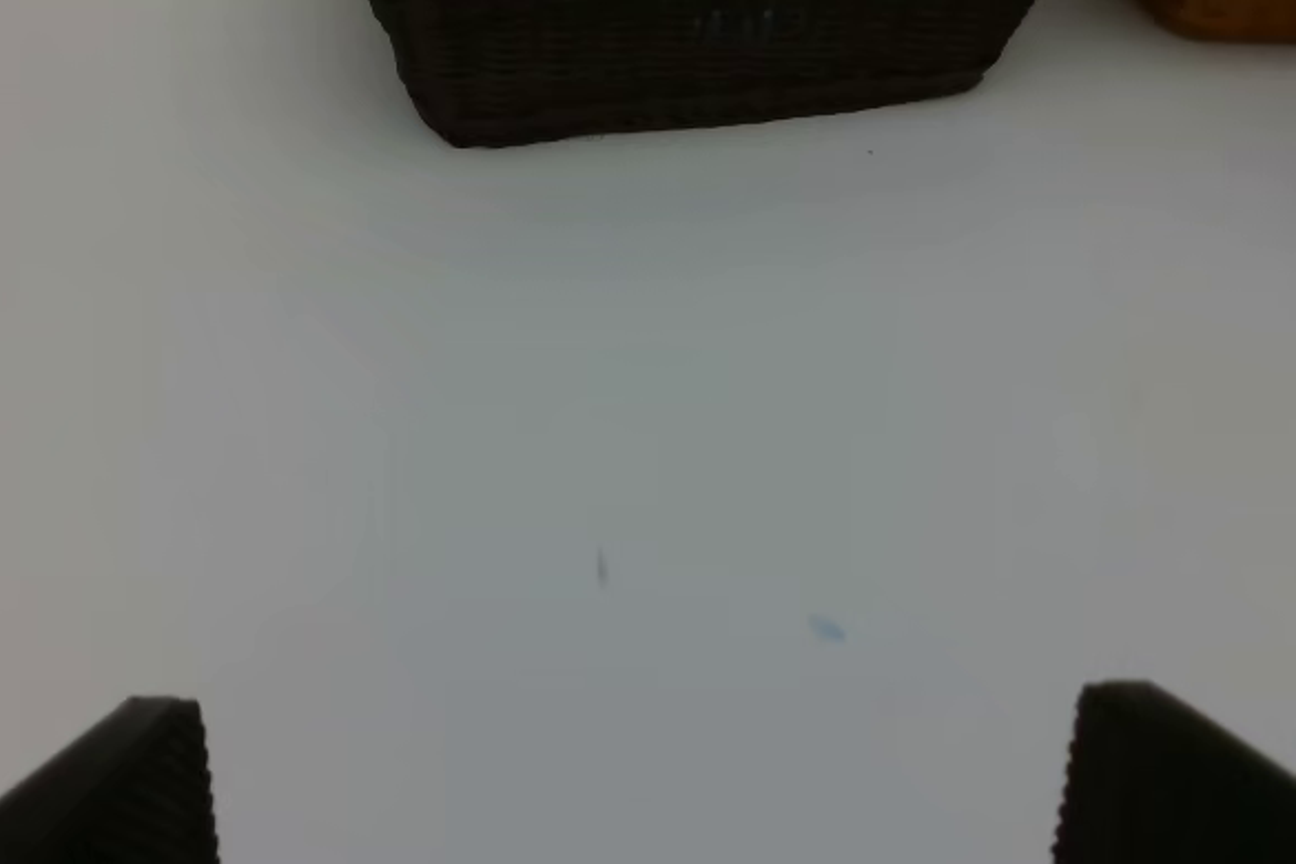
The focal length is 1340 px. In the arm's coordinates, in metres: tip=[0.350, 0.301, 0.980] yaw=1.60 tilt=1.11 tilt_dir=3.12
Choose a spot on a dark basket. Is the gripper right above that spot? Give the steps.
Dark basket: at (721, 34)
Where the gripper would land: below the picture
Error right in the picture ~ 0.057 m
Error up in the picture ~ 0.344 m
Picture right, in the arm's axes = (cos(yaw), sin(yaw)) = (cos(1.60), sin(1.60)) = (-0.029, 1.000)
Picture up, in the arm's axes = (-sin(yaw), cos(yaw)) = (-1.000, -0.029)
Move = error right * picture right + error up * picture up = 0.057 * (-0.029, 1.000) + 0.344 * (-1.000, -0.029) = (-0.346, 0.047) m
Goal = tip + move = (0.350, 0.301) + (-0.346, 0.047) = (0.004, 0.348) m
Length of the move = sqrt((-0.346)**2 + 0.047**2) = 0.349 m
Lined up (within 0.02 m)? 0.349 >= 0.02, so no
